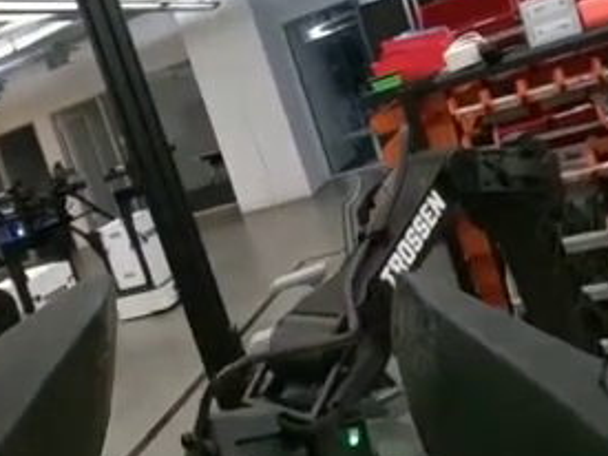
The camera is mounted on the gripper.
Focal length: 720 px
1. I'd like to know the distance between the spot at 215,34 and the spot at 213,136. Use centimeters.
83.6 cm
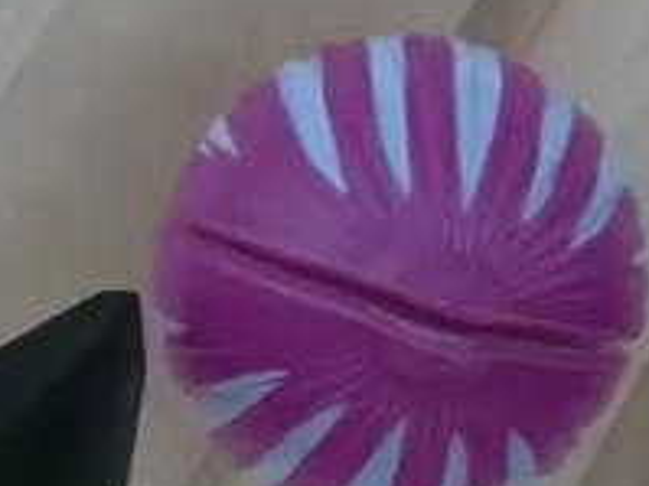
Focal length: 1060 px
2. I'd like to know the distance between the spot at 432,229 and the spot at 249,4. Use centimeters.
5.1 cm
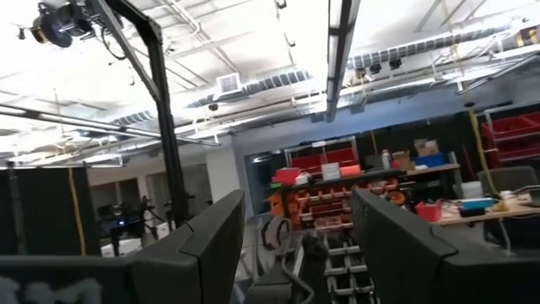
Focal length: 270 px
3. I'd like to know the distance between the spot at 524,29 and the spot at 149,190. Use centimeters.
629.2 cm
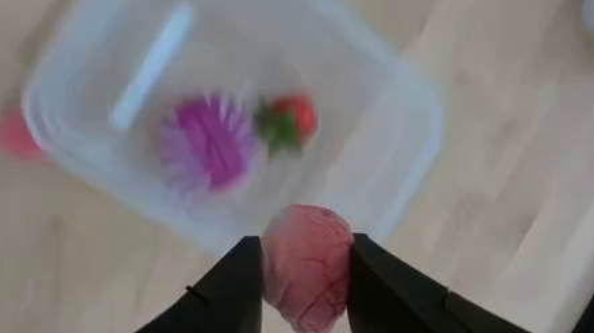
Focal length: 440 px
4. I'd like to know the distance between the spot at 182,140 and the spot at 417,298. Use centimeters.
17.2 cm
